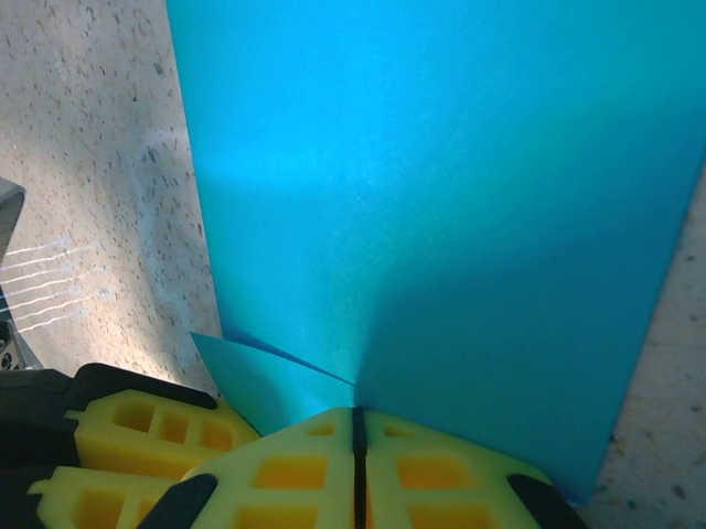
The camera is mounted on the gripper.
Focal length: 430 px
Ranking the spot at (512, 172) and the spot at (237, 108) by distance from the camera, which comes out farther?
=> The spot at (237, 108).
i need the depth for the spot at (489, 430)
Round it.
=> 7 centimetres.
The spot at (459, 468) closer than 15 centimetres to the lens? Reply YES or NO.
=> YES.
Tell me the distance from the viewpoint to the spot at (361, 343). Round it.
=> 9 centimetres.
